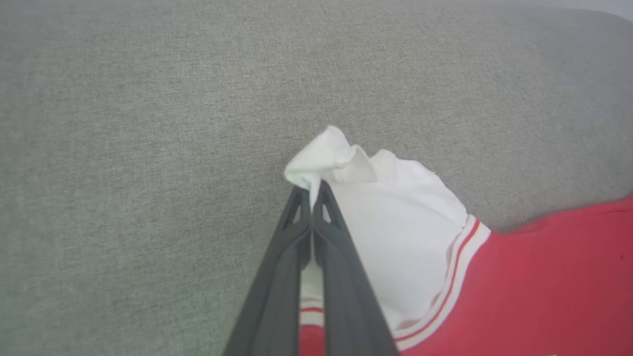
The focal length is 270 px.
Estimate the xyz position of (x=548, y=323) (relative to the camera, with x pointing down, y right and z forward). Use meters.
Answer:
(0.108, 0.171, 0.188)

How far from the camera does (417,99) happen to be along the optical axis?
222mm

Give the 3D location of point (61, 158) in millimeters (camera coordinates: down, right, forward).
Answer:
(-12, -153, 155)

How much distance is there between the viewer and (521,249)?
196 millimetres

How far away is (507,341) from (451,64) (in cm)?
23.4

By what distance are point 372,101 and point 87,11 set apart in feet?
0.753

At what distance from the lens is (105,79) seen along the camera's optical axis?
0.575 ft

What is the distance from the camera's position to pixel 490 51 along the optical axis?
264 mm

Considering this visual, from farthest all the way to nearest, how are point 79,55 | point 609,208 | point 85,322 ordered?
1. point 609,208
2. point 79,55
3. point 85,322

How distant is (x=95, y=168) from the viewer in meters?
0.158

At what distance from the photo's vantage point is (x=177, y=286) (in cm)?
15.1

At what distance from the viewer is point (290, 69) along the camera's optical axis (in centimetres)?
20.7

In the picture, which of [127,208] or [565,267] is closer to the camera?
[127,208]

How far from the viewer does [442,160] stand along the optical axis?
208 millimetres

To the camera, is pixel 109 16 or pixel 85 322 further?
pixel 109 16

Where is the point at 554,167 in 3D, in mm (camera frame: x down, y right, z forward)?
(-10, 222, 235)

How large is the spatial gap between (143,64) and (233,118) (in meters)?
0.076

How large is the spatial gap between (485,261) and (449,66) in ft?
0.573

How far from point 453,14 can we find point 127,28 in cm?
30.9

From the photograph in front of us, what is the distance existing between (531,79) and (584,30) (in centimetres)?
18.5

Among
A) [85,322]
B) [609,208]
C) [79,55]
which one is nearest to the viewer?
[85,322]

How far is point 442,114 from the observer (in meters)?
0.222

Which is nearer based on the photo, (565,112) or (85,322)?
(85,322)
